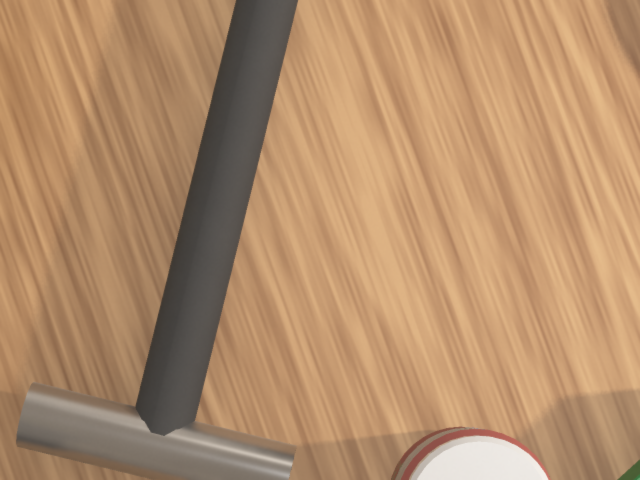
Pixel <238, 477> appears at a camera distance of 82.2 centimetres.
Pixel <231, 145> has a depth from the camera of 83.3 centimetres.
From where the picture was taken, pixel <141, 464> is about 82.4 centimetres away.
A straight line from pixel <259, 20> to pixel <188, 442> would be 17.3 centimetres long.
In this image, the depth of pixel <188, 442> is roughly 82.3 centimetres.
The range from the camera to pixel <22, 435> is 82.5 centimetres.
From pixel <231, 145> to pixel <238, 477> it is 13.3 centimetres.
